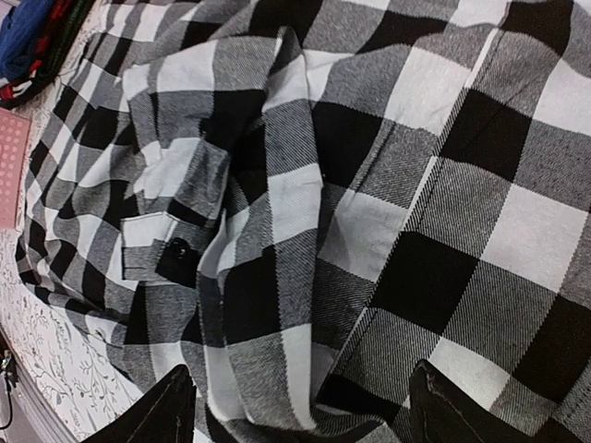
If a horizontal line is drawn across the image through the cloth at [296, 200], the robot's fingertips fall below it.
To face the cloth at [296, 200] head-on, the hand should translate 0.1cm left and 3.4cm up.
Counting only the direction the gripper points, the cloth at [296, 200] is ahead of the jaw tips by 7.2cm.
